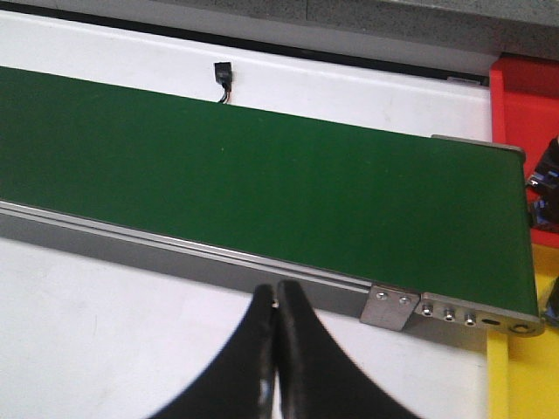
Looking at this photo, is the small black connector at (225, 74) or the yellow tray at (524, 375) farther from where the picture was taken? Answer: the small black connector
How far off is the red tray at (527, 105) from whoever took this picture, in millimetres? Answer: about 493 mm
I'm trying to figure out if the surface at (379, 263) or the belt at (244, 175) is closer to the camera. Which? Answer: the surface at (379, 263)
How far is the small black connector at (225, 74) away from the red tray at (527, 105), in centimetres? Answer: about 35.0 cm
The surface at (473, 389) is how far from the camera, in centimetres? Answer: about 32.0 cm
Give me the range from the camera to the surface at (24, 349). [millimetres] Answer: about 343 mm
